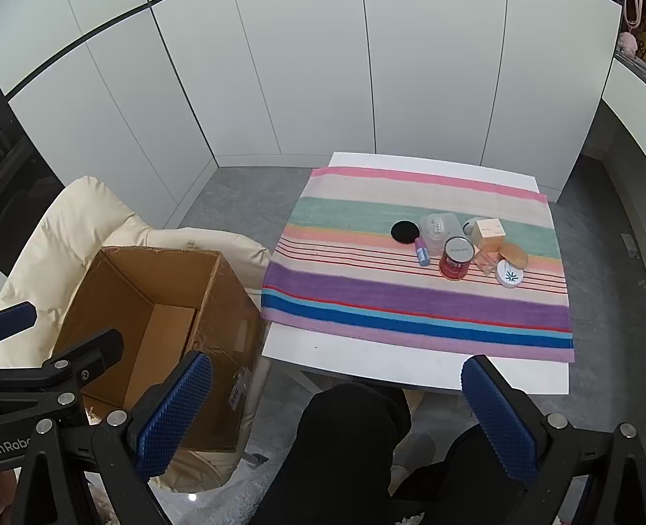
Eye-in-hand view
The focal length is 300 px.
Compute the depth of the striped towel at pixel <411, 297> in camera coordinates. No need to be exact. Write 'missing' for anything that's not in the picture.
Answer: 509 mm or so.
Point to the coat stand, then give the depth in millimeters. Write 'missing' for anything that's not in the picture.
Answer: missing
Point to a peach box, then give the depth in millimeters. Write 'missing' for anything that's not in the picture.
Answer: <489, 233>, 495 mm
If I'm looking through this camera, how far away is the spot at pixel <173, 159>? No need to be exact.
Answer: Close to 1263 mm.
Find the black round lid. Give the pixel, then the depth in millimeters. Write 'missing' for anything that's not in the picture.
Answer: <404, 232>, 580 mm
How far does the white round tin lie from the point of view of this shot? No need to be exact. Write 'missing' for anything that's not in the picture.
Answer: It's roughly 483 mm from the lens.
